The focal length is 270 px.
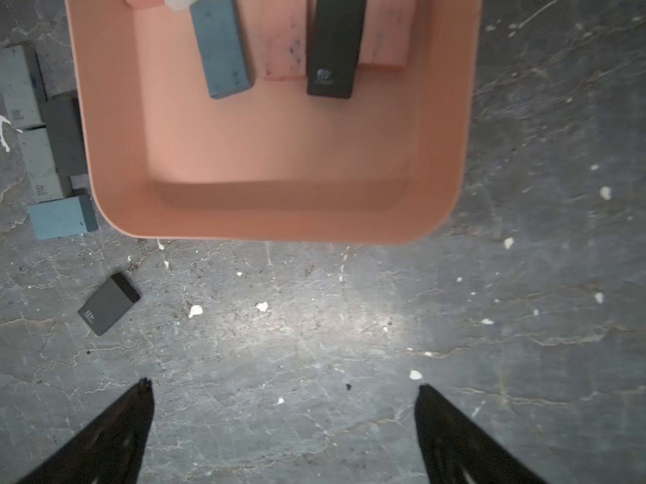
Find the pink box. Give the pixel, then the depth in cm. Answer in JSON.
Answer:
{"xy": [282, 138], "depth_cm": 16.7}

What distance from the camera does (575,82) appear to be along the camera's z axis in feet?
0.53

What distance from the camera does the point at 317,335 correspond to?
0.20m

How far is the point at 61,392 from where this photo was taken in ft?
0.69

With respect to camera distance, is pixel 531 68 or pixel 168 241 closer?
pixel 531 68

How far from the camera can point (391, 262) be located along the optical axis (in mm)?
183

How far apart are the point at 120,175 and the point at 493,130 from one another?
218mm

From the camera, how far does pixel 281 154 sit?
0.17 meters

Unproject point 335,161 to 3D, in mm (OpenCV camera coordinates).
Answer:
(6, -46, 170)

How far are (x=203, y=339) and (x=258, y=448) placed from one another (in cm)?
9.7

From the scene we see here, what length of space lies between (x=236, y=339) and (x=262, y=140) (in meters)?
0.13

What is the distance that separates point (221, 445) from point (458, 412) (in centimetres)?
21.5

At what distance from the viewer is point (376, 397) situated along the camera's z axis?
0.20 meters

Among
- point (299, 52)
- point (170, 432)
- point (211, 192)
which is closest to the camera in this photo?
point (299, 52)

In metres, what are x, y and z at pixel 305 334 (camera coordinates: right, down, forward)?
(-0.014, 0.062, 0.195)

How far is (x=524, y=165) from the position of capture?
170mm

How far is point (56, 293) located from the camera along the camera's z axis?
0.19 m

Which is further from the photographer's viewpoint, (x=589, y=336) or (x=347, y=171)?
(x=589, y=336)
